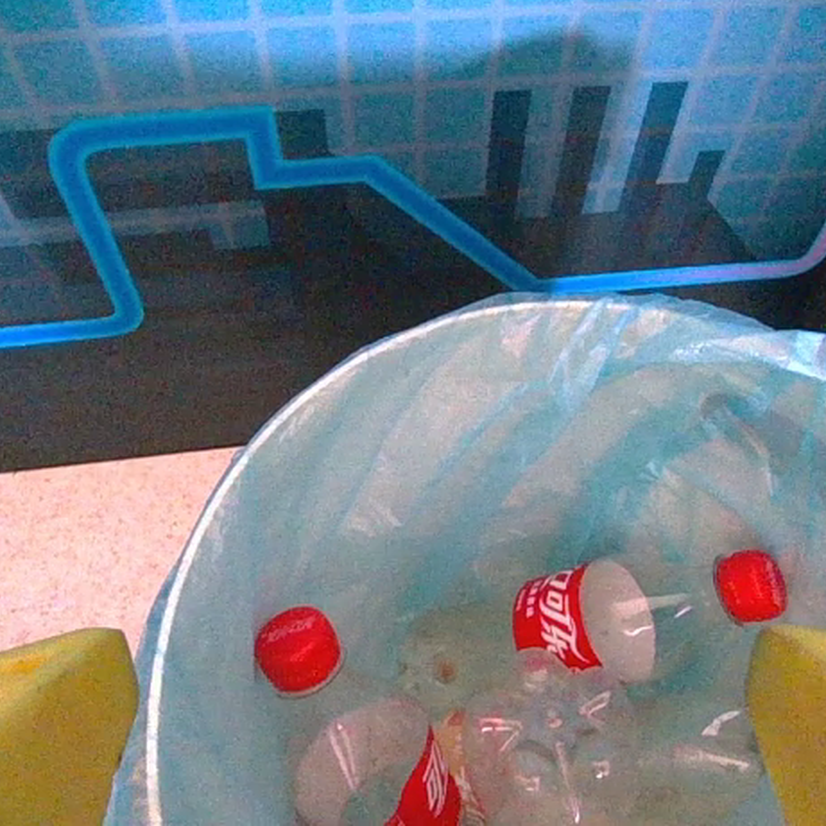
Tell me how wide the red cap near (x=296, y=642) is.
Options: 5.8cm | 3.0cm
3.0cm

